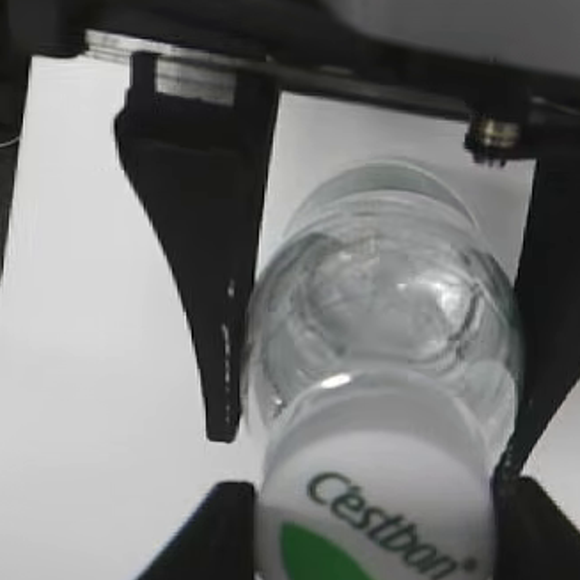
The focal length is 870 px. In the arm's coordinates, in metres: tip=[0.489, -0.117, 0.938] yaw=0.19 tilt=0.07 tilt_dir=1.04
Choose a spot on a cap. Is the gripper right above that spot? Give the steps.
Cap: pixel (375, 554)
Spot straight below the gripper: (375, 547)
Offset right in the image ≈ -0.001 m
Offset up in the image ≈ 0.009 m
Image right, in the arm's axes = (cos(yaw), sin(yaw)) = (cos(0.19), sin(0.19)) = (0.982, 0.189)
Image up, in the arm's axes = (-sin(yaw), cos(yaw)) = (-0.189, 0.982)
Move = offset right × image right + offset up × image up = -0.001 × (0.982, 0.189) + 0.009 × (-0.189, 0.982) = (-0.003, 0.009) m
Target = tip + move = (0.489, -0.117) + (-0.003, 0.009) = (0.486, -0.108) m
Distance to move = √((-0.003)² + 0.009²) = 0.009 m
Lined up (within 0.02 m)? 0.009 < 0.02, so yes
